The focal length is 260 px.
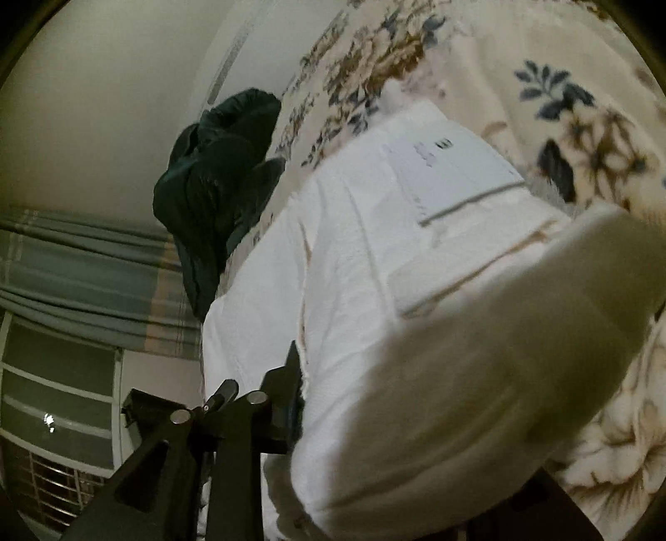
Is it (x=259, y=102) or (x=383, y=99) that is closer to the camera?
(x=383, y=99)

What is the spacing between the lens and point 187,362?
1526 millimetres

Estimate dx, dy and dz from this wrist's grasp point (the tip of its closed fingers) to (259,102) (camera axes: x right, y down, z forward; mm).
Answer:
(-385, -990, 944)

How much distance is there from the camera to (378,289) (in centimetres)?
10.8

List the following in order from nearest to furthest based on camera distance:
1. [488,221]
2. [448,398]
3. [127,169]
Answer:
[448,398]
[488,221]
[127,169]

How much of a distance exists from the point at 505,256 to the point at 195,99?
188.2 centimetres

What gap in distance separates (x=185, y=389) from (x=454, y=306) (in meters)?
1.83

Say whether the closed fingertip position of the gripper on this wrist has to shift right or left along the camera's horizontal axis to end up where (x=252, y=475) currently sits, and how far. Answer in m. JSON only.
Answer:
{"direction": "left", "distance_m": 0.021}

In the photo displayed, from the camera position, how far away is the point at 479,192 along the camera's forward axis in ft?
0.33

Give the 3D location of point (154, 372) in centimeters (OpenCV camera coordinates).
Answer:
(-119.7, 59.9, 134.8)

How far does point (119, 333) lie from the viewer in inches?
48.89

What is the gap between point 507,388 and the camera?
0.07 metres

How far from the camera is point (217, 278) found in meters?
1.11

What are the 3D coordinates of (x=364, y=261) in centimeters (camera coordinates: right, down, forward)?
(1.5, -1.1, 12.2)

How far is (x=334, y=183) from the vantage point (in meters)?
0.17

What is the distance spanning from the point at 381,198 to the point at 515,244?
7.9 cm

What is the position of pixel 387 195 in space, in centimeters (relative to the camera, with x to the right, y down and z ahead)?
(3.1, -5.0, 13.7)

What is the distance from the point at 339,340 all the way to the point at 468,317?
0.05m

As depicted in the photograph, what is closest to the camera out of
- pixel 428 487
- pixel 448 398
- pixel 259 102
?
pixel 428 487

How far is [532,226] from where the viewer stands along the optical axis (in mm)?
79

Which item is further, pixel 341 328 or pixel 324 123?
pixel 324 123

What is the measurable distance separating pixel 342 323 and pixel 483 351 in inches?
2.35

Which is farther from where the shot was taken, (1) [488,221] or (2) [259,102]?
(2) [259,102]

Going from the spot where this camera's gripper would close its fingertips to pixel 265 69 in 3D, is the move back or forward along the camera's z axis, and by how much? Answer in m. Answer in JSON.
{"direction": "forward", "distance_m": 1.002}

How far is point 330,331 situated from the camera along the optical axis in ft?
0.37

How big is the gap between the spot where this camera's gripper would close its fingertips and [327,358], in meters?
0.03

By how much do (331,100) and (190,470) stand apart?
28.61 inches
